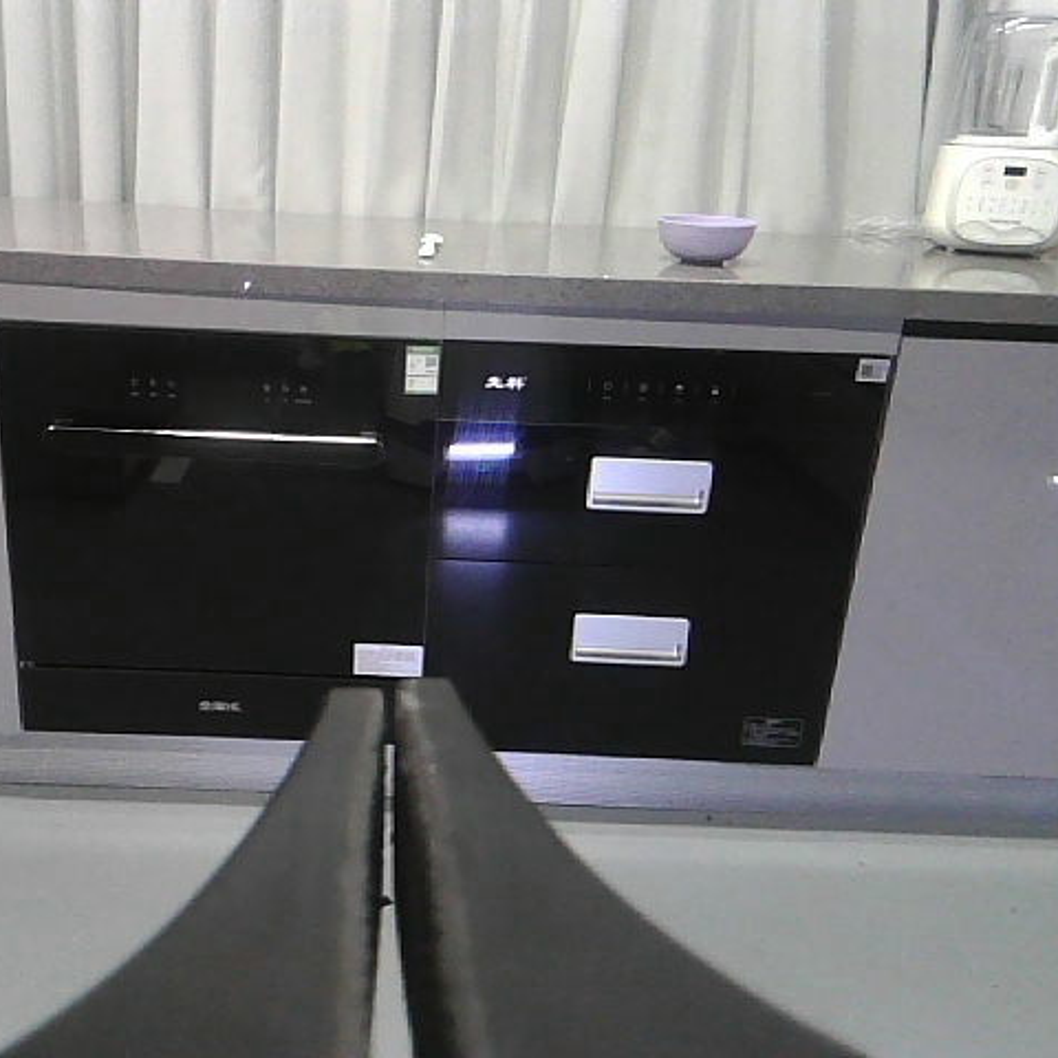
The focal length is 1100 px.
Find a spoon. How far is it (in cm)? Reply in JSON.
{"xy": [430, 243], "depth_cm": 156.4}
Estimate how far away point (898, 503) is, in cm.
148.2
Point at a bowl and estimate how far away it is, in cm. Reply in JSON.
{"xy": [708, 234], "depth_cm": 146.2}
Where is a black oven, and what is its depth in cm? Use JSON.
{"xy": [219, 532], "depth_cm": 151.4}
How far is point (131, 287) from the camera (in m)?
1.401
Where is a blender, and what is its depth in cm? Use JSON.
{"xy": [1003, 155], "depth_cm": 167.6}
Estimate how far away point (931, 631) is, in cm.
154.7
